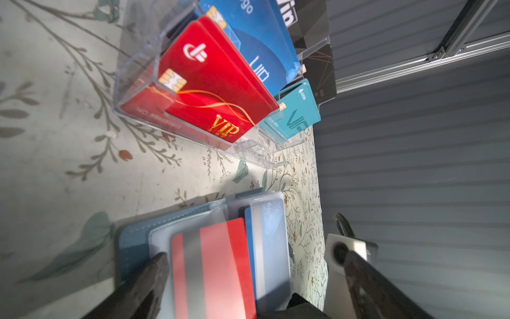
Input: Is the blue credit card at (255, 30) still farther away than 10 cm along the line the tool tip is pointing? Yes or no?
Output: No.
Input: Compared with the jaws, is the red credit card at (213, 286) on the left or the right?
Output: For the red credit card at (213, 286), it's left.
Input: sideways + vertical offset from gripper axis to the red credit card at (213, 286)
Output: In the tool frame, pointing the fingers straight at the red credit card at (213, 286) calls for a shift of 2.6 cm left and 3.2 cm down.
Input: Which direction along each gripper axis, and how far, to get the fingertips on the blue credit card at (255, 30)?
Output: Move the gripper 0.2 cm right, 10.3 cm up and 5.5 cm forward.
